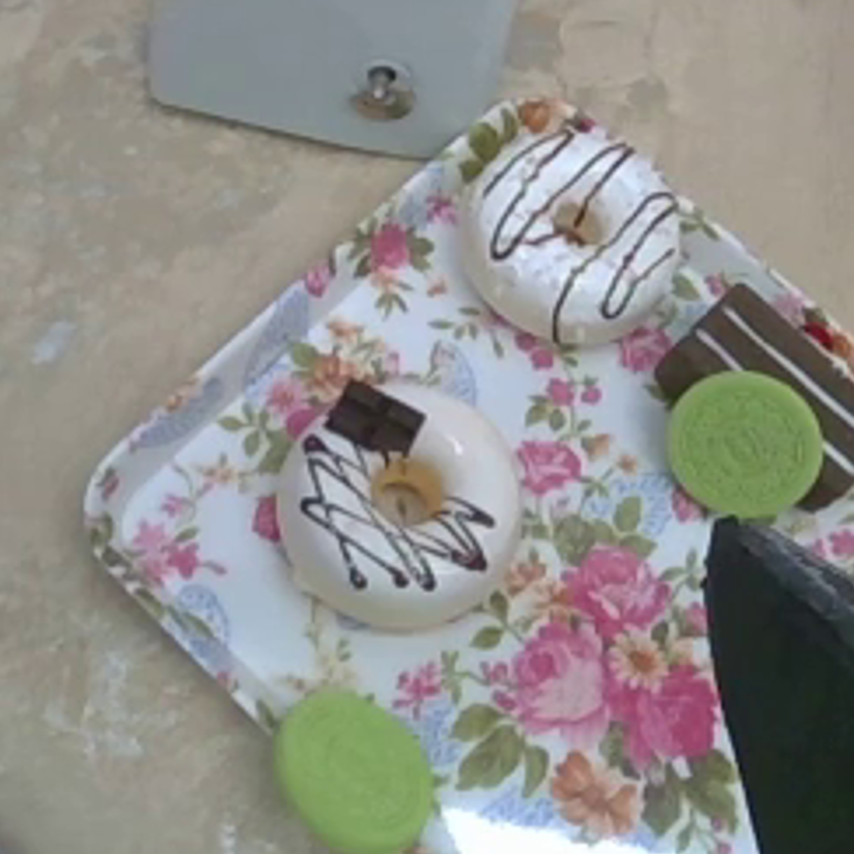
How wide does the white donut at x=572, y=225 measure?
Approximately 0.064 m.

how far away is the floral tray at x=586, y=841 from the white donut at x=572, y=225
Best guess: 0.174 m.

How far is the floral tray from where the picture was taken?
Roughly 0.362 m from the viewpoint.

